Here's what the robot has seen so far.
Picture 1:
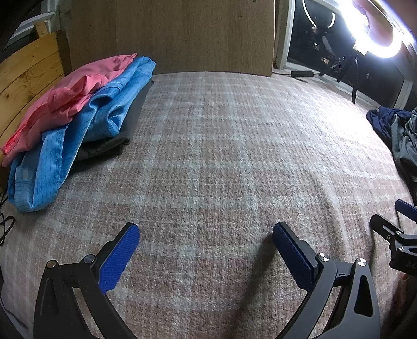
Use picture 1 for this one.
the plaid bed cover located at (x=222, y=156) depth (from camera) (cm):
15
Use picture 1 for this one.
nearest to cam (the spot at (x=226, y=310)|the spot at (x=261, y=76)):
spot at (x=226, y=310)
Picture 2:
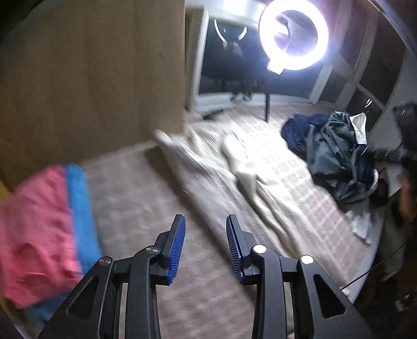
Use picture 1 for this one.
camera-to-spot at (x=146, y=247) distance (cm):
10
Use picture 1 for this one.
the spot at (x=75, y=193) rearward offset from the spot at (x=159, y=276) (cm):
3
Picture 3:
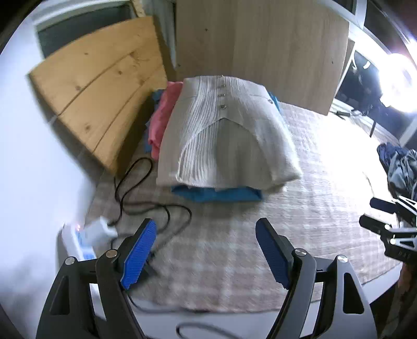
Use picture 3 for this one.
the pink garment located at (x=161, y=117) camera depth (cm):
31
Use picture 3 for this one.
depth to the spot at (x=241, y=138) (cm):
26
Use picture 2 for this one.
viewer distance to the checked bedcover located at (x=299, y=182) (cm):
35
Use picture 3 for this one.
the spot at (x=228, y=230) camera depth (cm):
24
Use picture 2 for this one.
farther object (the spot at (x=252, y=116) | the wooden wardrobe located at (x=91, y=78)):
spot at (x=252, y=116)
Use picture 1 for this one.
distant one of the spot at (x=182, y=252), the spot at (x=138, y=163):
spot at (x=138, y=163)
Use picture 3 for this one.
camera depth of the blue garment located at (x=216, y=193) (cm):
26
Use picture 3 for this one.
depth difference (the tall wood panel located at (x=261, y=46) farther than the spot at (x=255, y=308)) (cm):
14
